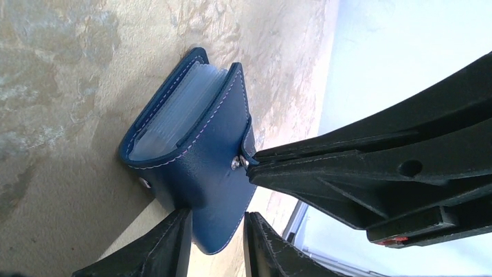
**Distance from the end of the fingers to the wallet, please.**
around 43 mm

